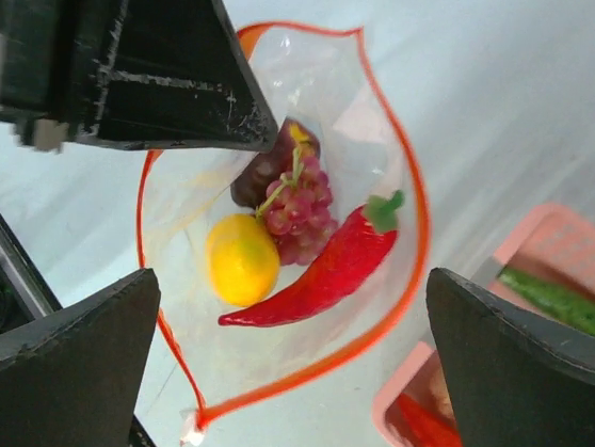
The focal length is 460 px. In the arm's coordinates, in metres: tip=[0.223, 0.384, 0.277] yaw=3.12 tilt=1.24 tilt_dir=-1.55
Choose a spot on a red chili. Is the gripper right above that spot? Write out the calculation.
Red chili: pixel (317, 297)
Where the gripper would land: (329, 350)
Offset right in the picture ≈ 0.000 m
Offset up in the picture ≈ 0.020 m
Picture right, in the arm's axes = (cos(yaw), sin(yaw)) = (cos(3.12), sin(3.12)) = (-1.000, 0.022)
Picture up, in the arm's axes = (-sin(yaw), cos(yaw)) = (-0.022, -1.000)
Move = offset right × picture right + offset up × picture up = 0.000 × (-1.000, 0.022) + 0.020 × (-0.022, -1.000) = (0.000, -0.020) m
Target = tip + move = (0.223, 0.384) + (0.000, -0.020) = (0.223, 0.364) m
Length of the move = √(0.000² + (-0.020)²) = 0.02000 m
Lined up (within 0.02 m)? 0.02000 ≥ 0.02, so no
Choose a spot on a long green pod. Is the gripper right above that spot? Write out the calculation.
Long green pod: pixel (551, 297)
Where the gripper would land: (329, 350)
Offset right in the picture ≈ 0.180 m
Offset up in the picture ≈ 0.038 m
Picture right, in the arm's axes = (cos(yaw), sin(yaw)) = (cos(3.12), sin(3.12)) = (-1.000, 0.022)
Picture up, in the arm's axes = (-sin(yaw), cos(yaw)) = (-0.022, -1.000)
Move = offset right × picture right + offset up × picture up = 0.180 × (-1.000, 0.022) + 0.038 × (-0.022, -1.000) = (-0.181, -0.034) m
Target = tip + move = (0.223, 0.384) + (-0.181, -0.034) = (0.042, 0.350) m
Length of the move = √((-0.181)² + (-0.034)²) = 0.184 m
Lined up (within 0.02 m)? 0.184 ≥ 0.02, so no
